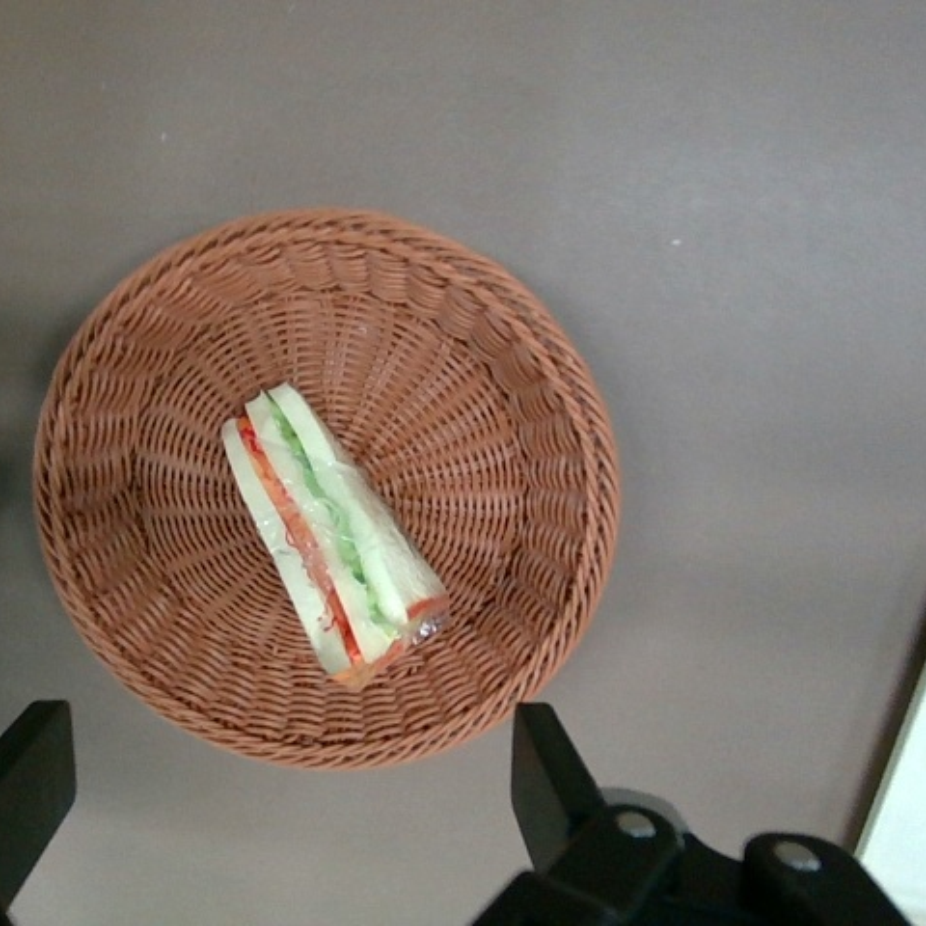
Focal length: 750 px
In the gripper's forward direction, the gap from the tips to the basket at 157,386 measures 26 cm.
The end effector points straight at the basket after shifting 9 cm left and 6 cm up.
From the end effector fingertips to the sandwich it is 16 cm.
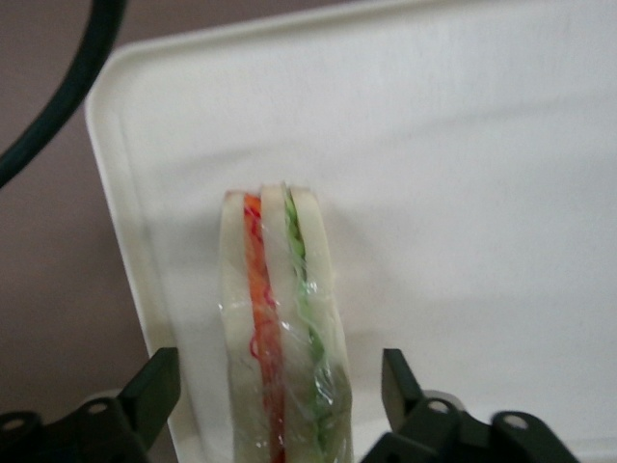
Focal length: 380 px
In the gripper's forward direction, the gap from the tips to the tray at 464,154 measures 4 cm.
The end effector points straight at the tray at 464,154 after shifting 9 cm right and 9 cm up.
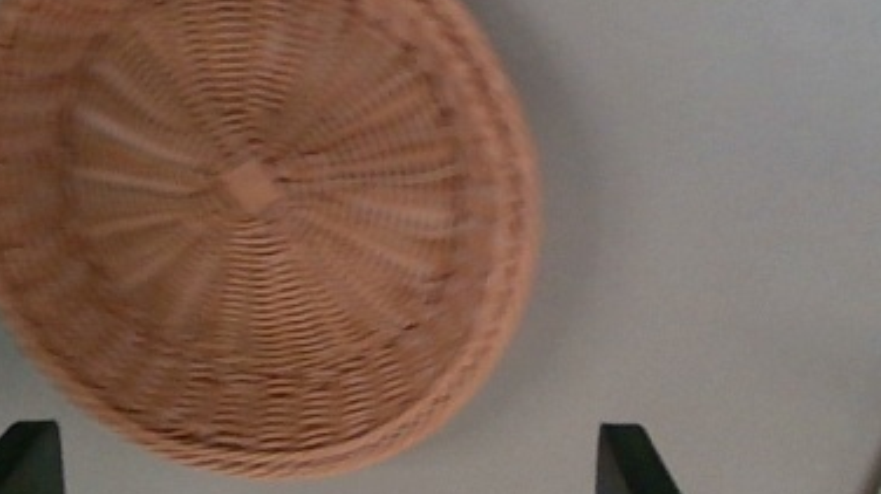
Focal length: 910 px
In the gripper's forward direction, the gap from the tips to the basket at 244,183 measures 31 cm.
